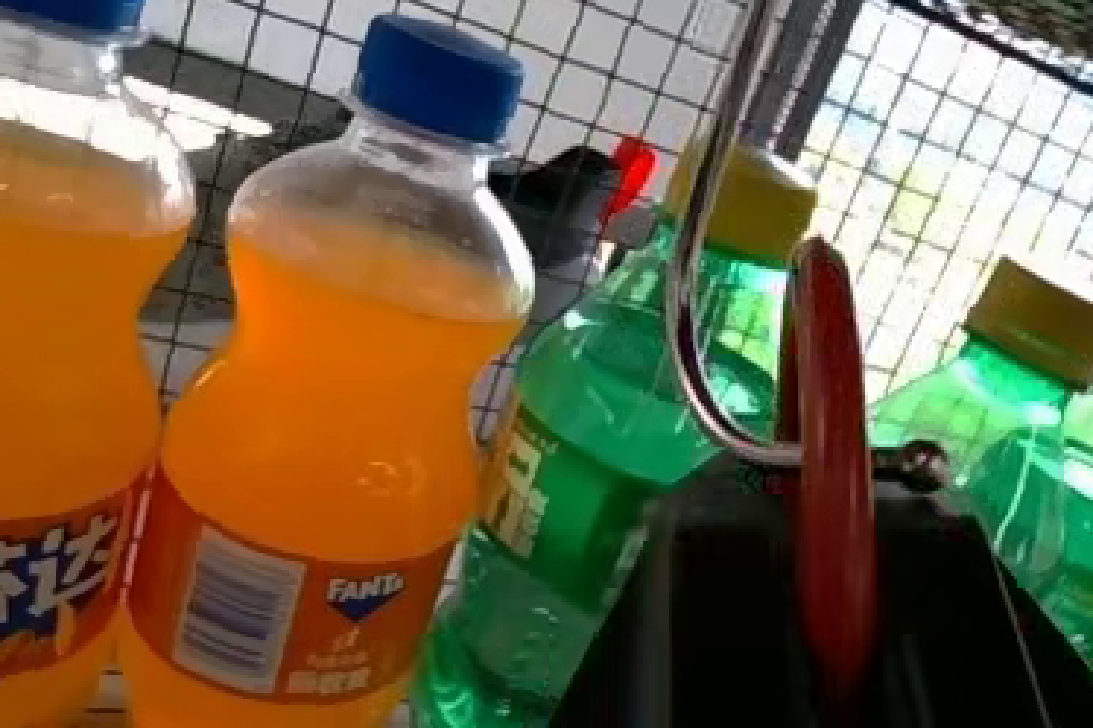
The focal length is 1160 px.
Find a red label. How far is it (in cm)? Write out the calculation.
Location: (276, 627)
Opposite edges: (135, 568), (419, 637)
Apparent size = √((419 - 135)² + (637 - 568)²) = 292 px
True size ≈ 5.6 cm
Depth = focal length · true size / apparent size = 1160 · 5.6 / 292 = 22.2 cm
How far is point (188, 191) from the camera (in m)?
0.206
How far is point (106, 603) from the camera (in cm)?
21.8
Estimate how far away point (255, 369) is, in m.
0.209
